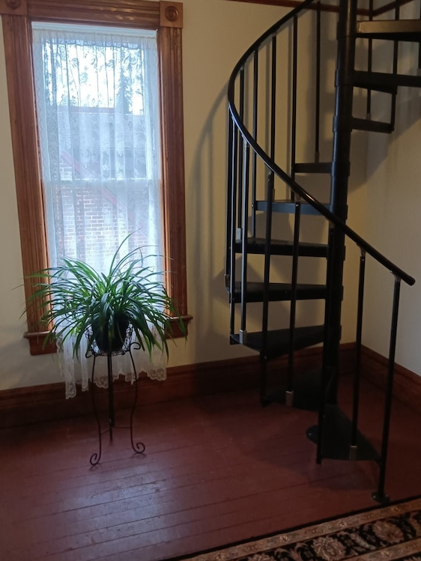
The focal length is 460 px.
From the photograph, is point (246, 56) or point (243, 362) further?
point (243, 362)

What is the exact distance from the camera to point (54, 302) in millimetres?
2291

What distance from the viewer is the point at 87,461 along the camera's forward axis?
2.27 meters

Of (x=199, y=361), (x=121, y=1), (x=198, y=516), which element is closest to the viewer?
(x=198, y=516)

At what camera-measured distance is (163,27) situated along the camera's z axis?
2.41 metres

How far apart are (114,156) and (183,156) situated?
0.39 m

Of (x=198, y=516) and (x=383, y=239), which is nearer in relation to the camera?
(x=198, y=516)

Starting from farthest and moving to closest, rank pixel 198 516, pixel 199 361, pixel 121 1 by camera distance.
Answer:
pixel 199 361 → pixel 121 1 → pixel 198 516

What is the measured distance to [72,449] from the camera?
7.79 ft

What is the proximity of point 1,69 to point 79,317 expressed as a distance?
1282 mm

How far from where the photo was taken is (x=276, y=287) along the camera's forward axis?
2.41 metres

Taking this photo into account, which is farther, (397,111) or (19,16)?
(397,111)

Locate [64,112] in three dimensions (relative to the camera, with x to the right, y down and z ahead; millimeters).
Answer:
(-759, -875, 2360)

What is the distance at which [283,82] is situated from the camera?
106 inches

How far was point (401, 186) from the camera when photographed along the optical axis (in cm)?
273

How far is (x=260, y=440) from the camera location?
2.42 meters

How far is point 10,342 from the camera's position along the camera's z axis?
252 cm

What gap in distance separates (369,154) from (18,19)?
217 cm

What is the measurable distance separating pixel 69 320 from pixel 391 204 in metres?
2.03

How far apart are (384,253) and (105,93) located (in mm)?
1912

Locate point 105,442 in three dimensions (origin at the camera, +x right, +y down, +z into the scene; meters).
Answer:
(-0.55, 0.85, 2.43)

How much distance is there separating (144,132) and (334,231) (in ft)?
4.03

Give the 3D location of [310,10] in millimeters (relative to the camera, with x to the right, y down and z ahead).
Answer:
(597, -1610, 2685)
